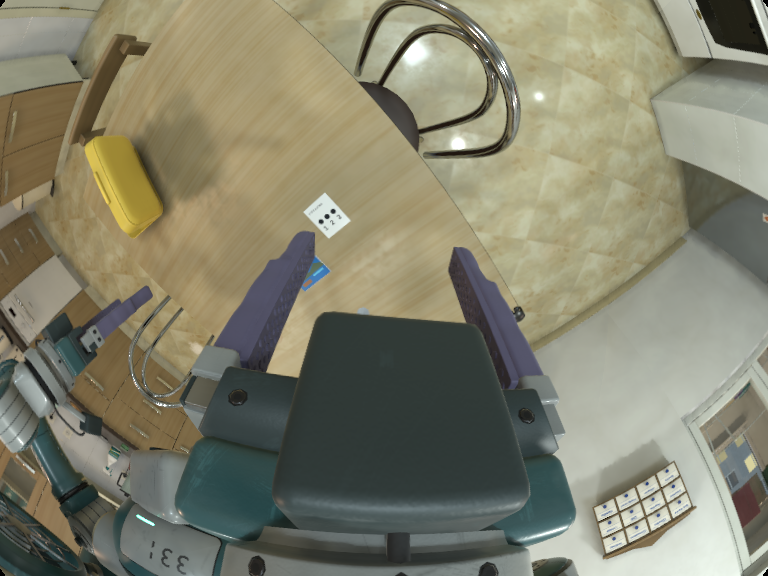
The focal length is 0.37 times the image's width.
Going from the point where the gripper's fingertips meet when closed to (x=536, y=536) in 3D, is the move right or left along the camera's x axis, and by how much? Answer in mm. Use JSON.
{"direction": "right", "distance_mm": 29}

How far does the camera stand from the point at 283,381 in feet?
0.200

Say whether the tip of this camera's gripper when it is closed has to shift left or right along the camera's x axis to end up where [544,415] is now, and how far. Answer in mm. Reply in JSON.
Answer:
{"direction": "right", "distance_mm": 40}

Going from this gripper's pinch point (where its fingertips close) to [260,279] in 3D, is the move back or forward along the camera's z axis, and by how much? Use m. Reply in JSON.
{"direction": "back", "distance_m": 0.055}

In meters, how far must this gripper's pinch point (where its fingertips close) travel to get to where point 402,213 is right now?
0.387

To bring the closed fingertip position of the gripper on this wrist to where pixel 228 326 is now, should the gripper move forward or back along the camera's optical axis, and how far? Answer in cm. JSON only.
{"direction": "back", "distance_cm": 8.1}

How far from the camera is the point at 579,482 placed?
3.104 feet

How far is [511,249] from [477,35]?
1255 mm

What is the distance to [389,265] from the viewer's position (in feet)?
1.956

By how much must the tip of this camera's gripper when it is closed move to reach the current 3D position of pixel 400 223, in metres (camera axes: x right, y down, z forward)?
(0.032, -0.103, 0.378)

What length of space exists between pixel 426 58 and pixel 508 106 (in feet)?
2.903

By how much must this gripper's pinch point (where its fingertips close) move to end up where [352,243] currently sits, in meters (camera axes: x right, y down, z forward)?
(-0.063, -0.068, 0.402)

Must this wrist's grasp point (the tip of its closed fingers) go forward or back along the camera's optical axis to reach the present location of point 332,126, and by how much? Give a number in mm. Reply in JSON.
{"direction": "forward", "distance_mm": 276}

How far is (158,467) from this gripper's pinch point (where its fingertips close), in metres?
0.296

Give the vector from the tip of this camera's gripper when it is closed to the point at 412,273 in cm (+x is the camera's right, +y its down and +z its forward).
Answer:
(6.1, -0.9, 43.9)

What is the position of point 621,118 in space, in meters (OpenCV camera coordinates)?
(1.229, -0.877, 0.932)

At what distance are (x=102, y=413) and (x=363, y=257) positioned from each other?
229.3 centimetres

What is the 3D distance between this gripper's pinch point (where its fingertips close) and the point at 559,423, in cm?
12.9

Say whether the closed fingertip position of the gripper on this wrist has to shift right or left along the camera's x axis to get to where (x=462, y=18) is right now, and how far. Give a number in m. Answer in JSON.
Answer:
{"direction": "right", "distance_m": 0.103}

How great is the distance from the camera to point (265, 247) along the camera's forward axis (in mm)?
574
